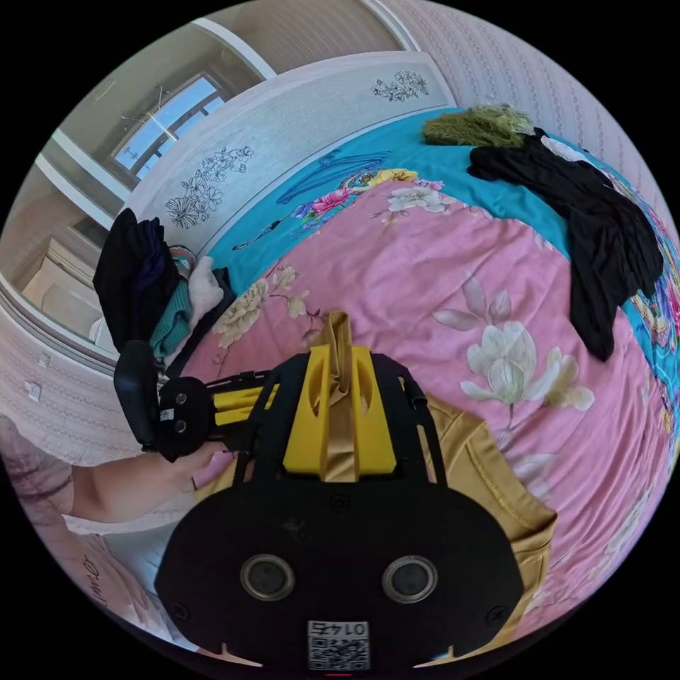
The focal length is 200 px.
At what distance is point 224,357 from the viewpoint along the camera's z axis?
0.402m

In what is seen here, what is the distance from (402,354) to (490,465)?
0.556 feet

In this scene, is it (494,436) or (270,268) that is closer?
(494,436)

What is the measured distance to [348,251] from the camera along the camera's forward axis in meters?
0.352

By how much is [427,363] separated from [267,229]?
69.6cm

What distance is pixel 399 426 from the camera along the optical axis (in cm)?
7.1

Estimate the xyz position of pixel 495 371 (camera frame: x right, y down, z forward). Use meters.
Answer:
(0.176, 0.028, 0.184)

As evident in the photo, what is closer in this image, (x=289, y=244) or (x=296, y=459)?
(x=296, y=459)

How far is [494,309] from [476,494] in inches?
8.53

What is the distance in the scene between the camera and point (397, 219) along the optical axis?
0.328 meters

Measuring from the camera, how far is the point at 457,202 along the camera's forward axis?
293mm

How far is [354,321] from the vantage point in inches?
11.32

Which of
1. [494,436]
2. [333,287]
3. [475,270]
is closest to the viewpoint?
[494,436]

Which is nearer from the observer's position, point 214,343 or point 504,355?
point 504,355

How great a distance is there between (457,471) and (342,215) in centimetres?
54.2

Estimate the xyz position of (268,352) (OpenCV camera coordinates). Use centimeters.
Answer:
(-13.1, 1.0, 35.3)

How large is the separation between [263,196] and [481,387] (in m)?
1.065

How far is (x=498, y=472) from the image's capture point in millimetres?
147

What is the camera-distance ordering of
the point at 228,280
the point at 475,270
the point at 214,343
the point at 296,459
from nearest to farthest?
the point at 296,459 < the point at 475,270 < the point at 214,343 < the point at 228,280

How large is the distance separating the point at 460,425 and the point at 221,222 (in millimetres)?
1102

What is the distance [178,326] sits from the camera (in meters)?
0.408

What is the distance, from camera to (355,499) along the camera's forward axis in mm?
45

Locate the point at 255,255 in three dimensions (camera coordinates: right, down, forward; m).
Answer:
(-0.273, -0.294, 0.568)
